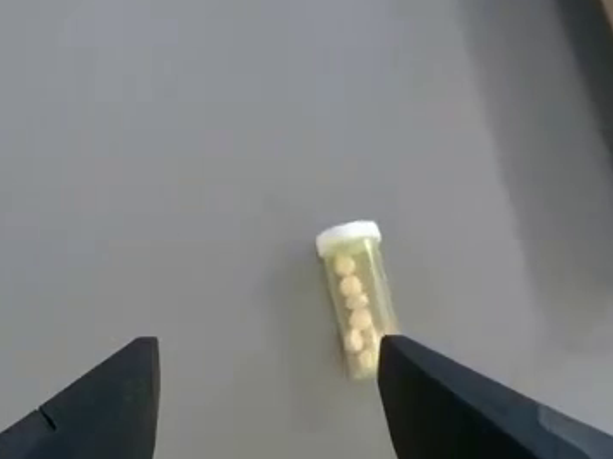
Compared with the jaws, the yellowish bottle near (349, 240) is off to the right.
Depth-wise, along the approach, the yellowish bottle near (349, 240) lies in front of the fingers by 5 in.
